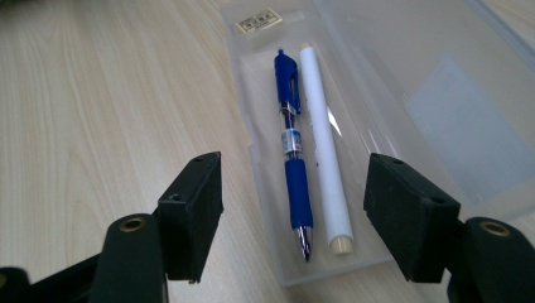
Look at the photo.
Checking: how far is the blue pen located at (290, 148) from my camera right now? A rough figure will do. Roughly 160mm.
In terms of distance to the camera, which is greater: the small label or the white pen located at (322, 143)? The small label.
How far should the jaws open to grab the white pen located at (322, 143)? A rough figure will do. Roughly 11mm.
